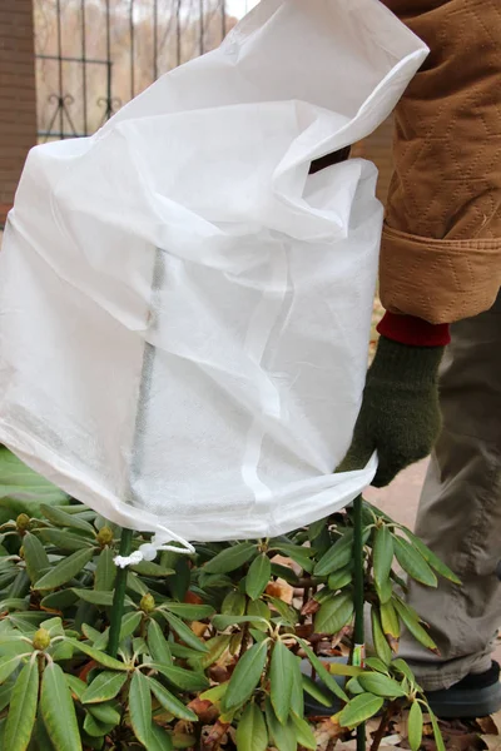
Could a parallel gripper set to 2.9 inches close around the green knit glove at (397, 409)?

Nope

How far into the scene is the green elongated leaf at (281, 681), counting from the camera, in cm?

154.3 centimeters

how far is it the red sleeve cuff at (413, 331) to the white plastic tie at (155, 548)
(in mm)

430 millimeters

